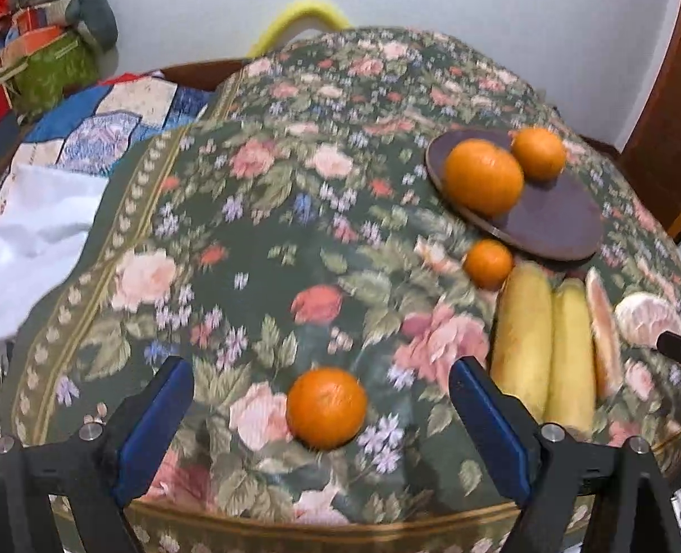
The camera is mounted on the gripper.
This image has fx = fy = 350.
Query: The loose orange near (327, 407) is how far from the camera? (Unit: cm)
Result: 14.1 cm.
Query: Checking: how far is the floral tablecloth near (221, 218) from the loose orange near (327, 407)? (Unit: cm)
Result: 18.0 cm.
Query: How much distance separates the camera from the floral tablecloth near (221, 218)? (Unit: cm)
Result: 25.9 cm.
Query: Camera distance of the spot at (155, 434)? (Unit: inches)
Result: 2.9 in.
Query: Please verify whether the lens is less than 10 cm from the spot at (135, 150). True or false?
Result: False.
